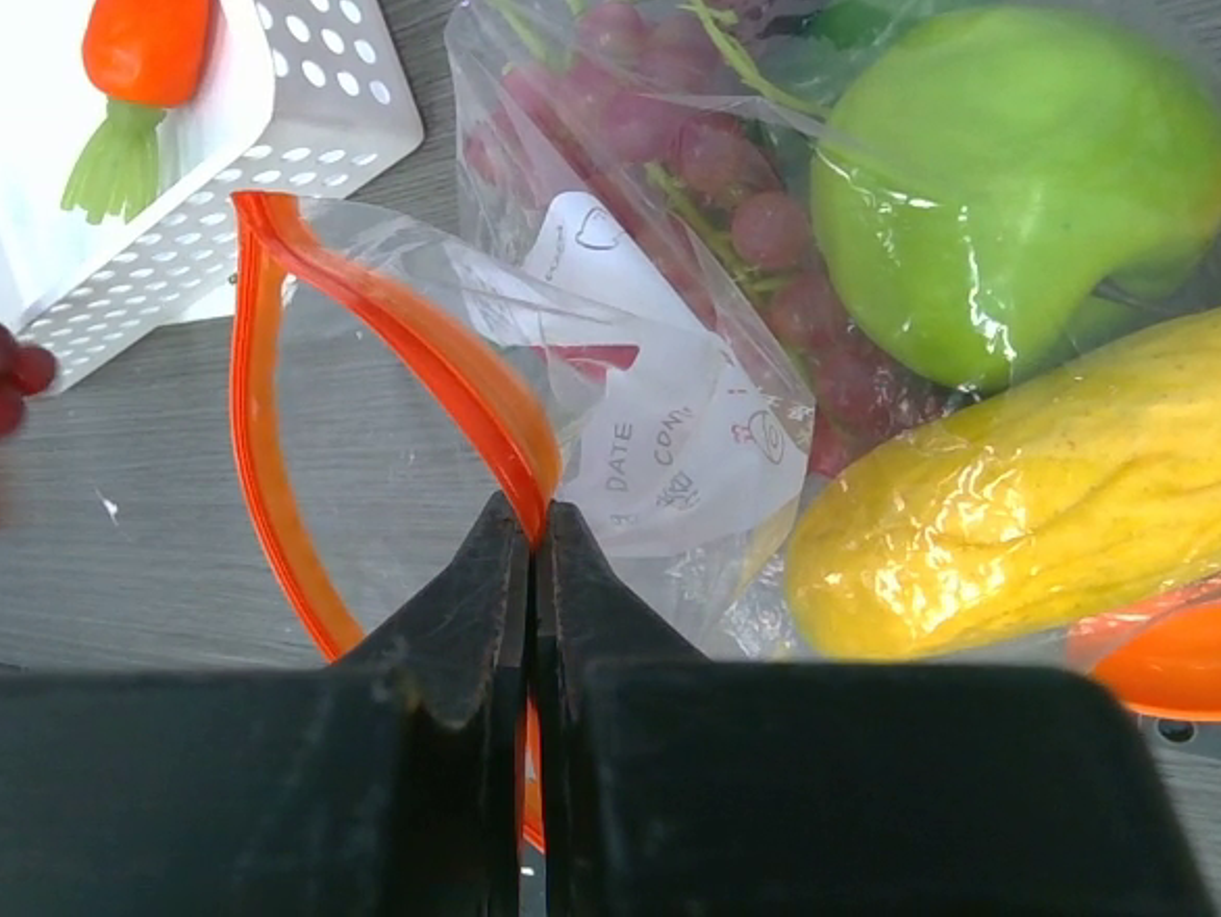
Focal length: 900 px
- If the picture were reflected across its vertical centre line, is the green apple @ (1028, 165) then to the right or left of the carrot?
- left
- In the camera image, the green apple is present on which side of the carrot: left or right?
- right
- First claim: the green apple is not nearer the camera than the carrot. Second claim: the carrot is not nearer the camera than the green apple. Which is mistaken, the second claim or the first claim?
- the first claim
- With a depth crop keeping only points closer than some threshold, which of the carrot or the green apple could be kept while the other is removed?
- the green apple
